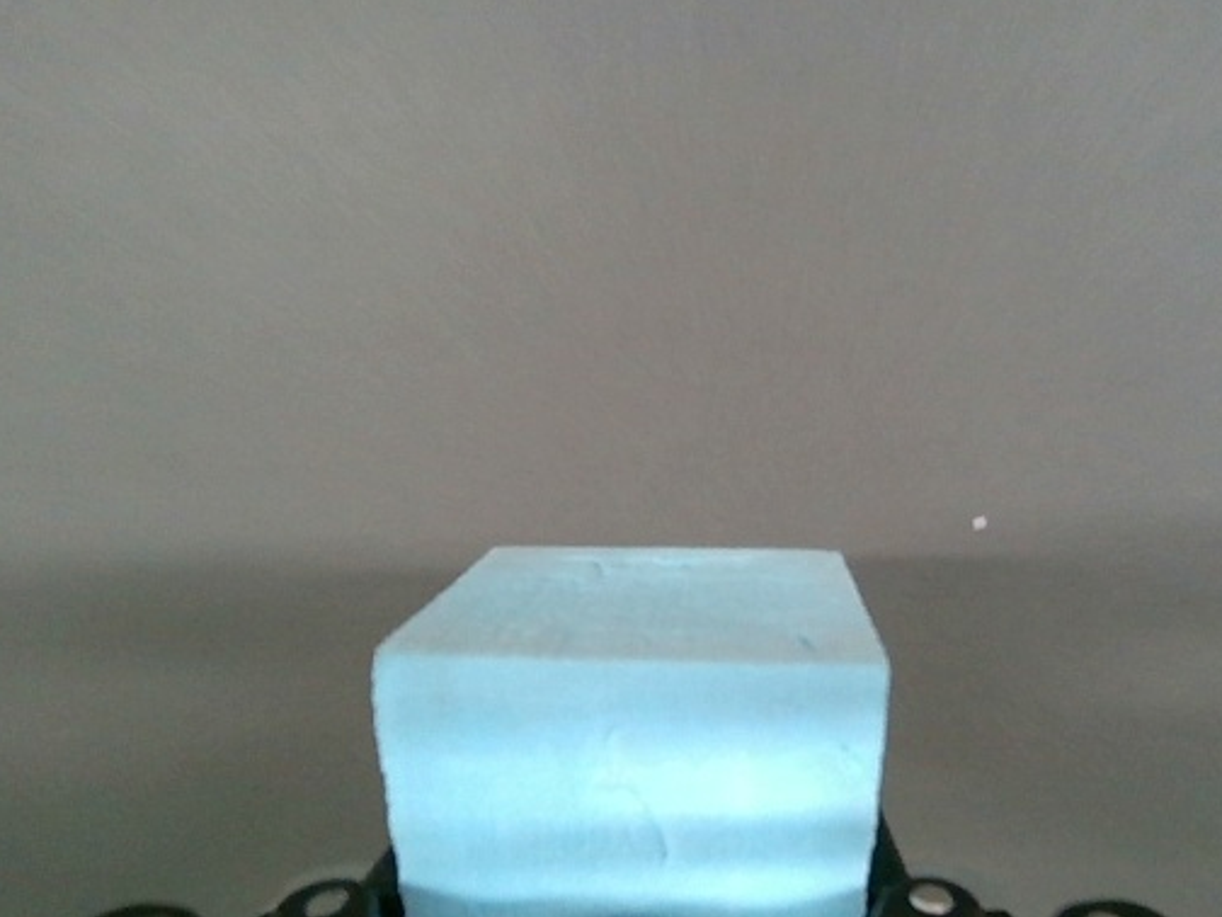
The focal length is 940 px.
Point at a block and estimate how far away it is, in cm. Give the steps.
Position in the image: (634, 738)
Edge pixels: (389, 810), (876, 810)
Span in the image = 876 - 389 = 487 px
Real span ~ 5.4 cm
Depth = focal length * real span / span in the image = 940 * 5.4 / 487 = 10.4 cm
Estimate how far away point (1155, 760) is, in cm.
27.0
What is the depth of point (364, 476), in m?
0.267
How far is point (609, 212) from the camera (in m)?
0.250
